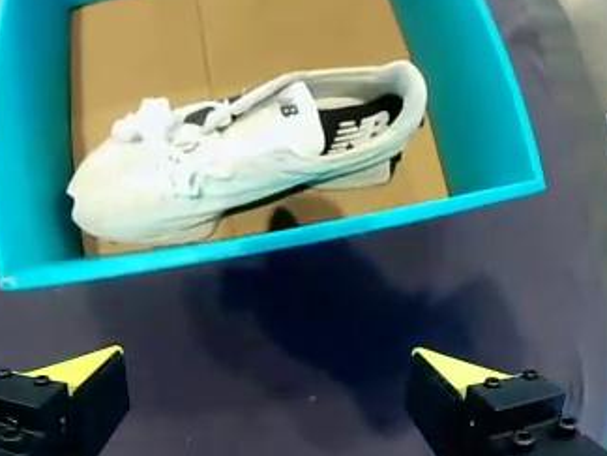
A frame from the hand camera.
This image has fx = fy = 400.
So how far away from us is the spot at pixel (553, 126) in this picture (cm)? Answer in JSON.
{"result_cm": 40.9}
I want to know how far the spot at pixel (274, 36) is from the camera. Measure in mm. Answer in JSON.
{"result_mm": 360}
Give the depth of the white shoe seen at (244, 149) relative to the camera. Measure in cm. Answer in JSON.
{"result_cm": 25.0}
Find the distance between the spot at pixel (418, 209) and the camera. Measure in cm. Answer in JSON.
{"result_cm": 22.7}
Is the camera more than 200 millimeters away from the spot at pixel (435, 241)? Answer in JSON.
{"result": true}
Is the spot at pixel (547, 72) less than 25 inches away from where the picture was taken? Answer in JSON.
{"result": true}
